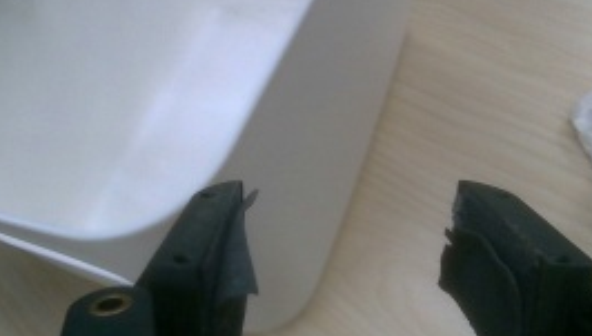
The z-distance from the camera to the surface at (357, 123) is 0.256 m.
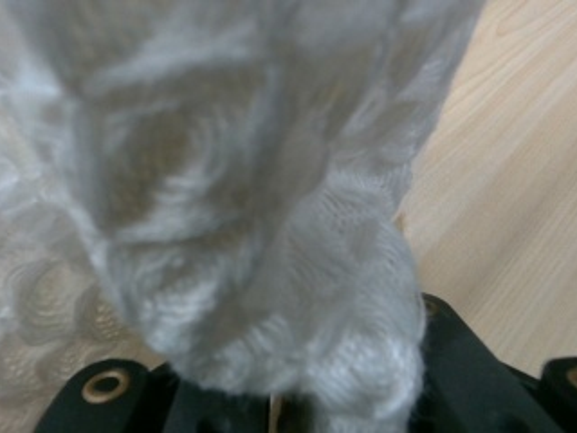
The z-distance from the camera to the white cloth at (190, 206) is 0.056 m.
